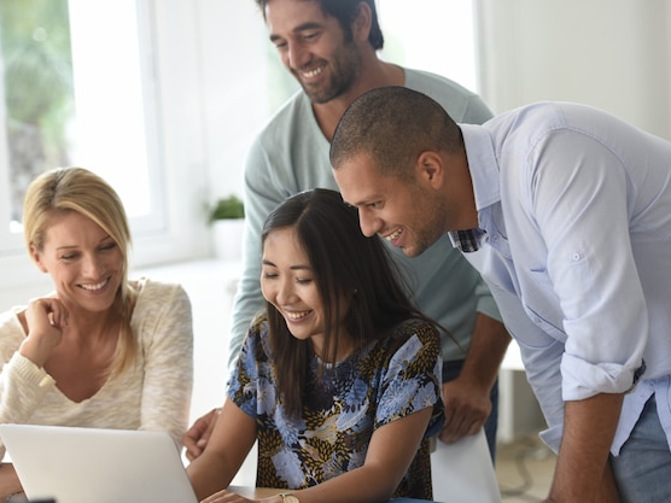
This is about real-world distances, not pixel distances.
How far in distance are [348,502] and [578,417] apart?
1.47 ft

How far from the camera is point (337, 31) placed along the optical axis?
2.11 metres

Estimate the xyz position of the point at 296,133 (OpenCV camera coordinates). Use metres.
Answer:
(-0.09, -0.26, 2.24)

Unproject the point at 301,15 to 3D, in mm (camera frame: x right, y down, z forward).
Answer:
(-71, -485, 2077)

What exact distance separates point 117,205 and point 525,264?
1.05 metres

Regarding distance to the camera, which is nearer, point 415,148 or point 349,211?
point 415,148

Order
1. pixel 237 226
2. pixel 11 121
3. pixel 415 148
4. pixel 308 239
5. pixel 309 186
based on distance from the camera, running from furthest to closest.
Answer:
1. pixel 237 226
2. pixel 11 121
3. pixel 309 186
4. pixel 308 239
5. pixel 415 148

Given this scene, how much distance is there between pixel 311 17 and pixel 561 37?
95.7 inches

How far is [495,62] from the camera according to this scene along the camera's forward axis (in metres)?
4.37

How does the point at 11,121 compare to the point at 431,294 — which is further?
the point at 11,121

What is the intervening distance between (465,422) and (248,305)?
0.55m

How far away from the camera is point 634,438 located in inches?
65.1

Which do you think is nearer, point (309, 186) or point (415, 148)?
point (415, 148)

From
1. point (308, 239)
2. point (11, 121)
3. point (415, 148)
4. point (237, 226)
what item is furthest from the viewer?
point (237, 226)

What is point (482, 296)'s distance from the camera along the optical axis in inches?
85.4

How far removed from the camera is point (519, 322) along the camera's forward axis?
1.74 m

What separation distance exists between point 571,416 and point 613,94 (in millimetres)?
2979

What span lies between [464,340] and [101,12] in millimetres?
2299

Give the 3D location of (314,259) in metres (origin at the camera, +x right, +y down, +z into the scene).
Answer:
(-0.04, 0.02, 1.89)

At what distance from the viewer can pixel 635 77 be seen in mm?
4081

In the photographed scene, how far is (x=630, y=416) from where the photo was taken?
165 centimetres

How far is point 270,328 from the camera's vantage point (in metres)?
1.97

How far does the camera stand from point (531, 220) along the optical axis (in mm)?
1463
